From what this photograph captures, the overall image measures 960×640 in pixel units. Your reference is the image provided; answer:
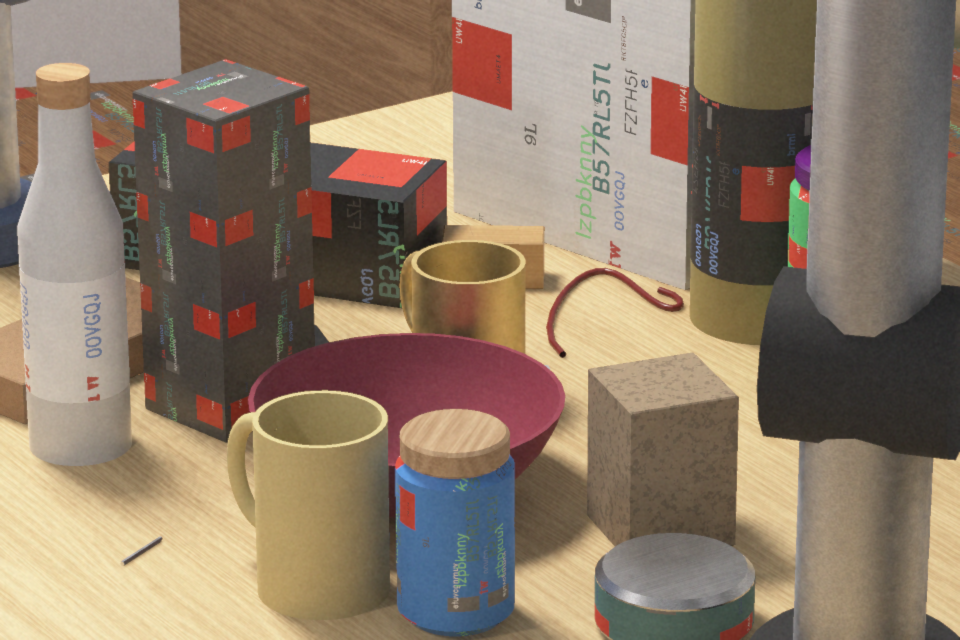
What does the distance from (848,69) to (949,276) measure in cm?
69.5

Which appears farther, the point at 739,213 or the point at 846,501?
the point at 739,213

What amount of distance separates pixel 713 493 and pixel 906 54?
39.4 centimetres

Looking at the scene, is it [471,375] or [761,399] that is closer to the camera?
[761,399]

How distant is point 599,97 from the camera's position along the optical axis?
253.1 cm

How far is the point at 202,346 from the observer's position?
2315 millimetres

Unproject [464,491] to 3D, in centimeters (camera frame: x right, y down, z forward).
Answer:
(-0.8, 8.9, 206.8)

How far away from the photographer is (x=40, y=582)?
216.7 centimetres

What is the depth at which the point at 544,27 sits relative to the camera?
2545 millimetres

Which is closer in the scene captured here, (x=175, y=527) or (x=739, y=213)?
(x=175, y=527)

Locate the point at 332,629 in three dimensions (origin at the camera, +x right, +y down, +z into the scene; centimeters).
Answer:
(-7.8, 16.5, 211.7)

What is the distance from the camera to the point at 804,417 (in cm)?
193.6

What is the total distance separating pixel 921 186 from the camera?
1896 millimetres

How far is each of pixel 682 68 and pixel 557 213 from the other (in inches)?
6.36

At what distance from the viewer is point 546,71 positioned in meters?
2.556

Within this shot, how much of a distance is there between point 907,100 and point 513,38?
71.9 cm

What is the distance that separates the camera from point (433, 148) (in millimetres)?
2763
